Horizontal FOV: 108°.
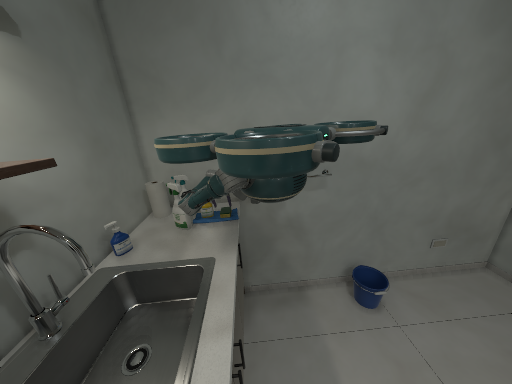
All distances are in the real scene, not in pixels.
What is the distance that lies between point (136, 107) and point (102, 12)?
0.464 meters

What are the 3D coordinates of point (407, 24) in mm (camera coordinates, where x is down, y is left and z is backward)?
(-974, -881, -1085)

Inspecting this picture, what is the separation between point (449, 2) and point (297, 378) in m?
2.357

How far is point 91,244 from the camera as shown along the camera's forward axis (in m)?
0.811

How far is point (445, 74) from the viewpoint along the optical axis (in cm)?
119.0

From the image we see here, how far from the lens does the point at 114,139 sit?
1.010 m

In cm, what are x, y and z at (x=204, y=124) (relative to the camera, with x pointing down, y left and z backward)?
(-43.6, 33.3, -120.7)

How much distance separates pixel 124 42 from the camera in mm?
1035

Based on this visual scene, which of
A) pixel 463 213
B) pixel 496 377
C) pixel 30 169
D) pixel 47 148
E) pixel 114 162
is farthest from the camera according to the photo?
pixel 463 213

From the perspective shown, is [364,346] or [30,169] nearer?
[30,169]

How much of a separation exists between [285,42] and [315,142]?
1.067 m

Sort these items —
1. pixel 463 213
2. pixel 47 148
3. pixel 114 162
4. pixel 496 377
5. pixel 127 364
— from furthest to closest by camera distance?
pixel 463 213 → pixel 496 377 → pixel 114 162 → pixel 47 148 → pixel 127 364

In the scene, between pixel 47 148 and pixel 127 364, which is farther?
pixel 47 148

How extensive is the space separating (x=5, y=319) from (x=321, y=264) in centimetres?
174.9

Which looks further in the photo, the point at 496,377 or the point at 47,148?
the point at 496,377

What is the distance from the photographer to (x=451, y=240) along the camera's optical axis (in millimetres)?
1665

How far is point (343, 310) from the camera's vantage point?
1.492 metres

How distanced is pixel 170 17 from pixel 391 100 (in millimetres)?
1411

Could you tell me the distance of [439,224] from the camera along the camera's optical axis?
1596 mm

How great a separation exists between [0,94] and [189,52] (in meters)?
0.818

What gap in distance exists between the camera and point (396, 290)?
162.5 cm

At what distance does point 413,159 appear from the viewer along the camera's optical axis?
1377 mm

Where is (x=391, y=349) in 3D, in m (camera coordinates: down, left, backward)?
(1.034, -0.890, -1.225)
